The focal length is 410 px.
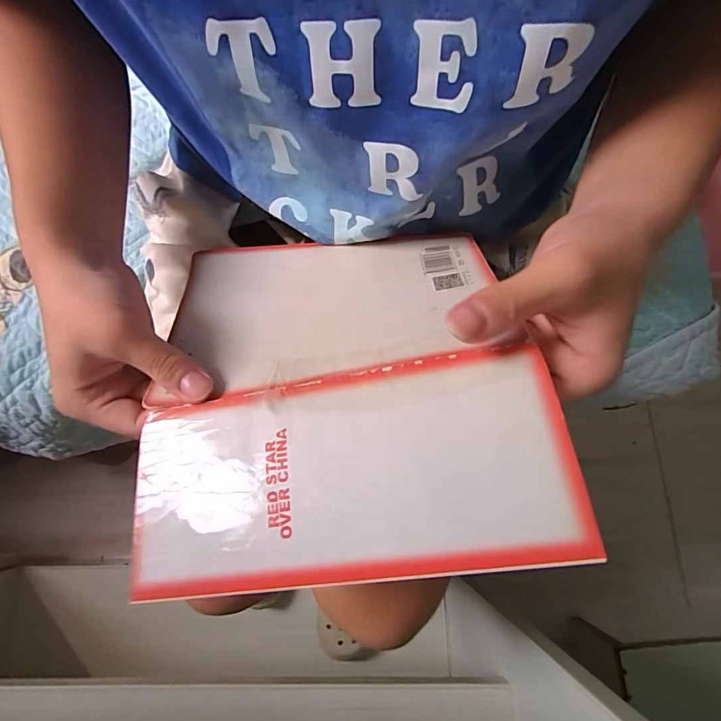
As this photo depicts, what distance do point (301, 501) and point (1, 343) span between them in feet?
1.410

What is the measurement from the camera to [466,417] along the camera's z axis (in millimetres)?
188

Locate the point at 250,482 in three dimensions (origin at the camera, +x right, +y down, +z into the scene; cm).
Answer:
(-5.5, 6.1, 19.5)

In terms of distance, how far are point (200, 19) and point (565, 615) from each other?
1025 mm

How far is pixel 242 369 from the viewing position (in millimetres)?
234

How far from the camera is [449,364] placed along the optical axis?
20.2 cm

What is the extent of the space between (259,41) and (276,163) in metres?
0.073

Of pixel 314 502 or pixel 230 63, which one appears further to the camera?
pixel 230 63

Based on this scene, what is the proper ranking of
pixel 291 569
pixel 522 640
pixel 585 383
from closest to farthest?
pixel 291 569 < pixel 585 383 < pixel 522 640

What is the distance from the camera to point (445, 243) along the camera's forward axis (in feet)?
1.002

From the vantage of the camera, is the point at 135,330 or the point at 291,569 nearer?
the point at 291,569

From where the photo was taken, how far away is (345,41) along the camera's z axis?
200mm

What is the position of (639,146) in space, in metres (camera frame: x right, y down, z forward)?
(0.139, -0.106, 0.218)

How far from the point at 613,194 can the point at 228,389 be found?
221mm

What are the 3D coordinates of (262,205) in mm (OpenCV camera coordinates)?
(-72, -111, 301)

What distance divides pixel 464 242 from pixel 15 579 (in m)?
0.974

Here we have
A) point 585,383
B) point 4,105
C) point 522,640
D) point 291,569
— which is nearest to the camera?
point 291,569

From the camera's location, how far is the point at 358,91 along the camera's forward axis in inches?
8.43

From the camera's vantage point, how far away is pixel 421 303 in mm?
257

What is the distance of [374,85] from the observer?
0.213 m

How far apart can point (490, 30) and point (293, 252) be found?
0.170m

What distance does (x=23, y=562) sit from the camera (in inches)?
30.52
